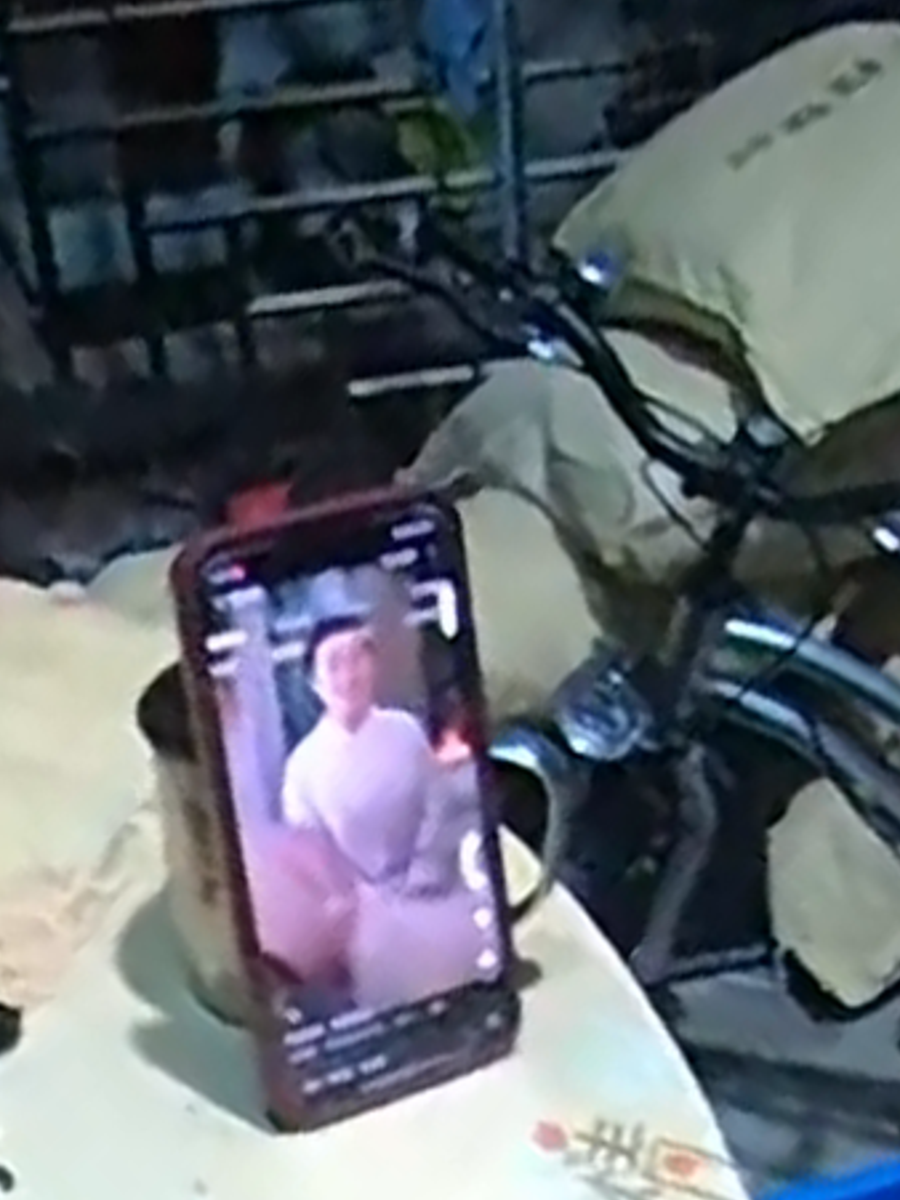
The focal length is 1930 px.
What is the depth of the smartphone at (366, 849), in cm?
49.5
